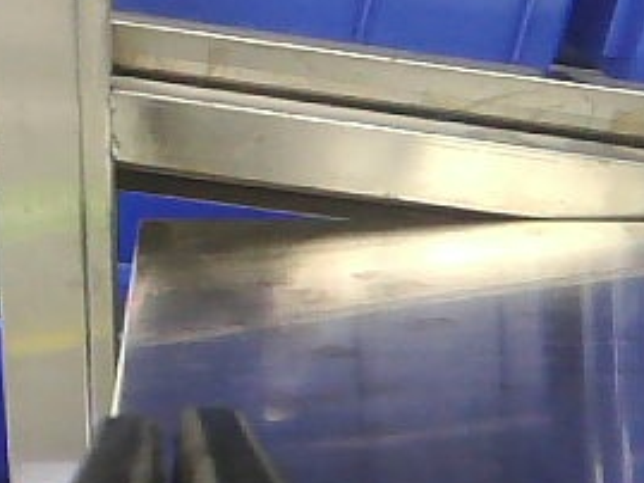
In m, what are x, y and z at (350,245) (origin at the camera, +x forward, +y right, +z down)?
(0.609, 0.014, 0.002)

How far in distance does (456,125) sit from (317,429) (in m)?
0.256

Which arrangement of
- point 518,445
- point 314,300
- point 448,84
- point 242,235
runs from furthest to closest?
point 448,84 > point 242,235 > point 314,300 > point 518,445

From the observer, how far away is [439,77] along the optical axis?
663 mm

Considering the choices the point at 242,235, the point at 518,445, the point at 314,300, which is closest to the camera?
the point at 518,445

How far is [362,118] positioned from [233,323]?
0.164 m

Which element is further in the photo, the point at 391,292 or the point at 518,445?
the point at 391,292

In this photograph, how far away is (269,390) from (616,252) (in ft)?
0.745

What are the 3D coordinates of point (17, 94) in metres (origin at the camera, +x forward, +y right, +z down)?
(0.588, -0.155, -0.075)

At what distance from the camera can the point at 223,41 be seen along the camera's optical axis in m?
0.646

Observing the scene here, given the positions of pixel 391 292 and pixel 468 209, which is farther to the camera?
pixel 468 209

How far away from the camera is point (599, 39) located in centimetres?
76.8

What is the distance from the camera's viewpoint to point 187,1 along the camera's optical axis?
28.61 inches

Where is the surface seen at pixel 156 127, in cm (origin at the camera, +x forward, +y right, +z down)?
(61.4, -8.7, -6.0)

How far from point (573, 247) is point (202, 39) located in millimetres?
224

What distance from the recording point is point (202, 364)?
19.43 inches

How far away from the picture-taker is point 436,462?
1.422 feet

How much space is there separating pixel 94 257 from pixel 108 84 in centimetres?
9.6

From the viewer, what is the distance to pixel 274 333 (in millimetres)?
520

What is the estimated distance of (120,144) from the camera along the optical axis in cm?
61.4

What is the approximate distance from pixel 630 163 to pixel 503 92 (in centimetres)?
7.7

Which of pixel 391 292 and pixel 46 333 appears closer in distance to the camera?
pixel 391 292

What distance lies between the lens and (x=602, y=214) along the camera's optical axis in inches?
26.10
